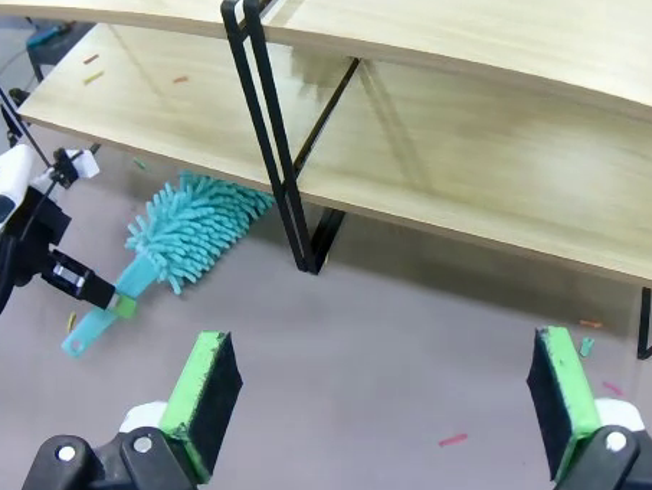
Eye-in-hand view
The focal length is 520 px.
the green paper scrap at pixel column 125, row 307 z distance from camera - 0.512 meters
